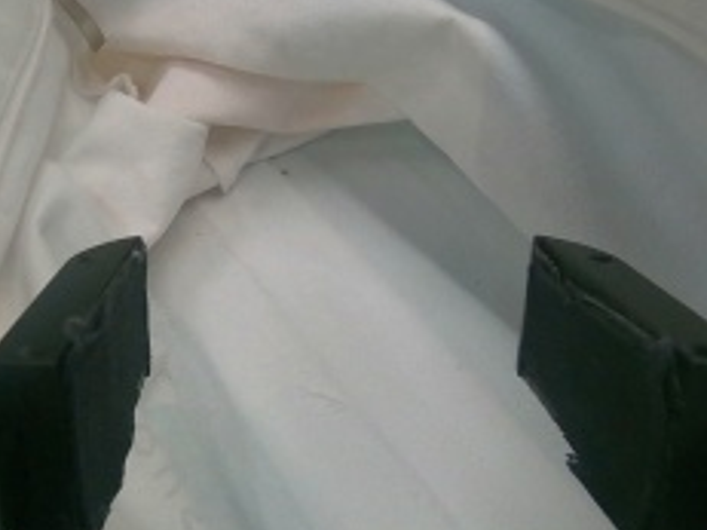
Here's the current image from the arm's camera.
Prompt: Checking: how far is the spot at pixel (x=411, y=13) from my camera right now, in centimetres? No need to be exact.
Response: Somewhere near 20 centimetres.

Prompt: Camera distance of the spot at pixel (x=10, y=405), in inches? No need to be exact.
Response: Somewhere near 3 inches.

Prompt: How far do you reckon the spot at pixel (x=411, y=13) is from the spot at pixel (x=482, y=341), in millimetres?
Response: 106 millimetres

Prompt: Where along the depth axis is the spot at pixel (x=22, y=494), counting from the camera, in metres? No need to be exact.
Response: 0.07 metres.

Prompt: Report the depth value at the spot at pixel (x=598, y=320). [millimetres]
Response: The camera is 84 millimetres from the spot at pixel (x=598, y=320).

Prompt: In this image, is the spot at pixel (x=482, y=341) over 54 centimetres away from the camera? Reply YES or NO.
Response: NO

